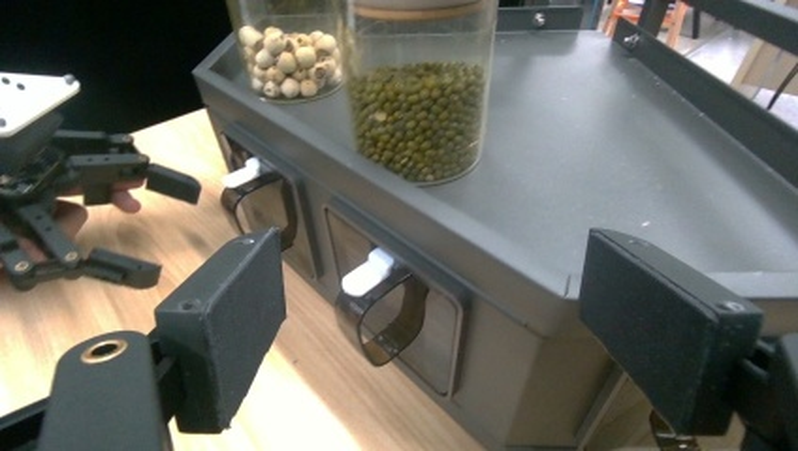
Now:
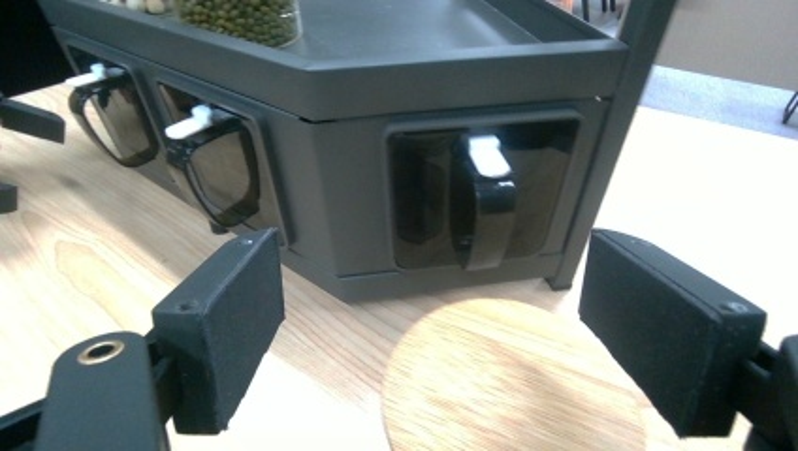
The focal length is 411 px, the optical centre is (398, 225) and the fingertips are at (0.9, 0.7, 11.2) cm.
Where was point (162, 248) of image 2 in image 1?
[294, 347]
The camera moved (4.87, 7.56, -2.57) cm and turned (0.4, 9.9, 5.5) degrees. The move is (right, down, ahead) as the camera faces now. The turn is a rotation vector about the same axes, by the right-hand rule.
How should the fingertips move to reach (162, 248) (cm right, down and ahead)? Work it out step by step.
Same point in image 1: (294, 347)
Lens distortion: small
Without the rotation = (294, 347) rotated by (-0.4, -9.9, -5.5) degrees = (227, 371)
Shift in y = 371 - 248 = 123 px
Pixels from centre = 371 - 225 = 146 px
Depth = (focal length * move down - pixels from centre * move ahead) / shift = (411 * 7.56 - 146 * (-2.57)) / 123 = (3107.16 - (-375.22)) / 123 = 3482.38 / 123 = 28.3 cm
Right of the camera ~ -16.4 cm
Down from the camera ~ 1.6 cm
Offset = (right, down, depth) - fingertips = (-16.4, 1.6, 28.3) - (0.9, 0.7, 11.2) = (-17.3, 0.9, 17.1) cm
Would the fingertips close on that exact spot? no
